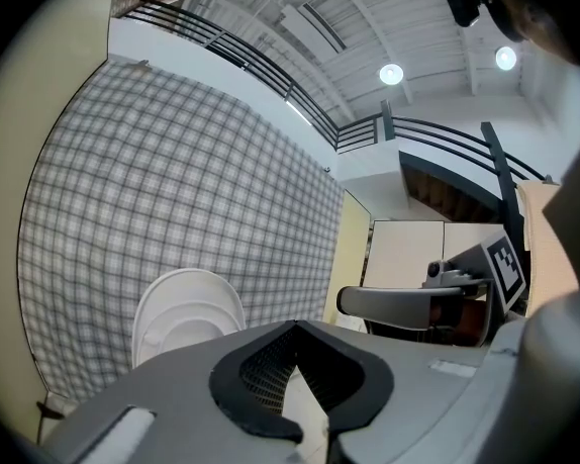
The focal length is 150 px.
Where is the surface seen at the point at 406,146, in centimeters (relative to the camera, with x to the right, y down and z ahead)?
(161.2, -121.0, 168.0)

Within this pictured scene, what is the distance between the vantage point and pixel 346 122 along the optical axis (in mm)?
2567

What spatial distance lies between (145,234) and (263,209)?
526 millimetres

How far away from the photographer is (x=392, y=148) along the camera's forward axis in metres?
1.821

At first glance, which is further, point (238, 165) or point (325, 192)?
point (325, 192)

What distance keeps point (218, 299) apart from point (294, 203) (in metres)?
0.667

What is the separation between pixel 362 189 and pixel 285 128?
4.901 ft

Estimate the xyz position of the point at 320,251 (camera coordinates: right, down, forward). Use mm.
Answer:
(225, 140, 1095)

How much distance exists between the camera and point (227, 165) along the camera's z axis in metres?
0.628

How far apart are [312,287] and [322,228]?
1.422 ft

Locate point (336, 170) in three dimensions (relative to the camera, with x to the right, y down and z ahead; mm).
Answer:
(774, -1024, 2390)

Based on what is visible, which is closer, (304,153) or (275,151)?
(275,151)

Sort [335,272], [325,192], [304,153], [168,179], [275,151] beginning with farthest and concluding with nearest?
[335,272]
[325,192]
[304,153]
[275,151]
[168,179]

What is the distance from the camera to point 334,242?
1.219 m

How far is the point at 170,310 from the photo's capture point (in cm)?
30.2

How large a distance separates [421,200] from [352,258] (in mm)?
1972

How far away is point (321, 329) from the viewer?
3.45 inches

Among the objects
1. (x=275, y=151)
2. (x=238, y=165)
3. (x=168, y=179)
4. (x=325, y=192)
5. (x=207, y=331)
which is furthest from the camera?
(x=325, y=192)

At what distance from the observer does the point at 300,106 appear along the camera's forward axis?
188.4 cm

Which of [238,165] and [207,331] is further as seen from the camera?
[238,165]

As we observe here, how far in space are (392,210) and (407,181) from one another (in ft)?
2.151

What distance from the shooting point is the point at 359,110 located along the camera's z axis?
7.530ft

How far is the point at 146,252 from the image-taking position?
432mm
